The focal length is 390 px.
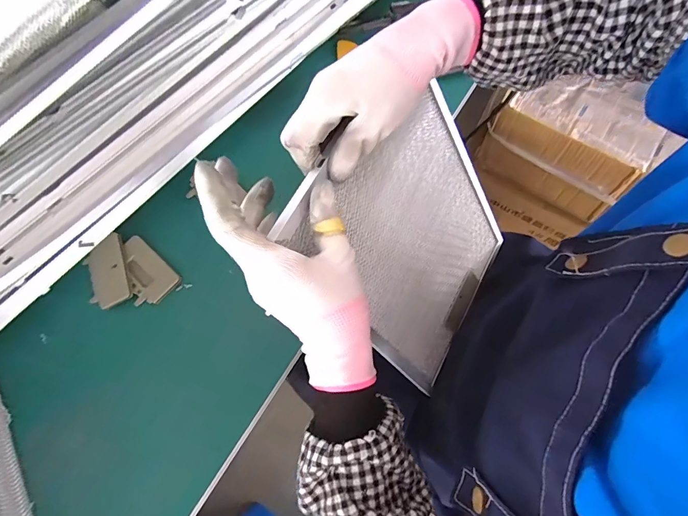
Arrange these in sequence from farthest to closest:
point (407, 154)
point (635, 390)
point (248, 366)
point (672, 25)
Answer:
point (248, 366), point (407, 154), point (672, 25), point (635, 390)

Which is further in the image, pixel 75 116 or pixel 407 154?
pixel 75 116

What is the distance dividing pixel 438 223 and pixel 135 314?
1.224 feet

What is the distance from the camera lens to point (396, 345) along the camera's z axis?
42.5 cm

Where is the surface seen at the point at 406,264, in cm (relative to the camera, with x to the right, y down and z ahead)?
(6.9, 0.8, 41.6)

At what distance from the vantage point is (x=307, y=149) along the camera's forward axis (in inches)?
10.99

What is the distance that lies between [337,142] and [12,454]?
0.478 metres

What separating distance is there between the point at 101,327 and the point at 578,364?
0.494 meters

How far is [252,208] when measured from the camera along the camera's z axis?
310mm

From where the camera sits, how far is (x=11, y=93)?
46.7cm

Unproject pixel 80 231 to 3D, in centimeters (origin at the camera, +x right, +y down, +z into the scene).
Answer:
(-29.6, -3.0, 47.1)

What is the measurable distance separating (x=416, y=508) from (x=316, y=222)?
0.238 metres

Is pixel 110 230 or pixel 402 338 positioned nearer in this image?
pixel 402 338

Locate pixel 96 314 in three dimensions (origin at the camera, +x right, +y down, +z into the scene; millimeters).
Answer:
(-288, 67, 486)

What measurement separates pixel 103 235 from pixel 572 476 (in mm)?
524

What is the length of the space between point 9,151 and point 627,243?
593 millimetres

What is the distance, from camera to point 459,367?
461 millimetres

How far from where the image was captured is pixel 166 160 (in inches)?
20.38

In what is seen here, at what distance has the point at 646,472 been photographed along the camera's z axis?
17.1cm

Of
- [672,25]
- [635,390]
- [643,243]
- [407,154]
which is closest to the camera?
[635,390]

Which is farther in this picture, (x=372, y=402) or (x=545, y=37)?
(x=372, y=402)

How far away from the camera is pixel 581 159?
2.045ft

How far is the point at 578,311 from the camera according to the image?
9.74 inches
